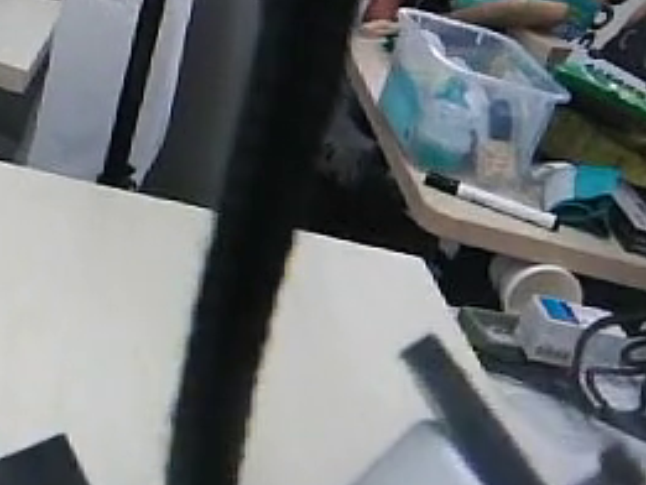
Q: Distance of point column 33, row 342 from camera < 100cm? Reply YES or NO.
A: YES
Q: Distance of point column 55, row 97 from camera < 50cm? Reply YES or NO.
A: NO
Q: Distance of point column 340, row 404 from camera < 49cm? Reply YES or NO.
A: NO
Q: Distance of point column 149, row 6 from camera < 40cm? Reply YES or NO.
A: NO
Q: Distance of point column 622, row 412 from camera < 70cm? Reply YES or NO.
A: NO
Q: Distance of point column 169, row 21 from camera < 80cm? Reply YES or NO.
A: NO
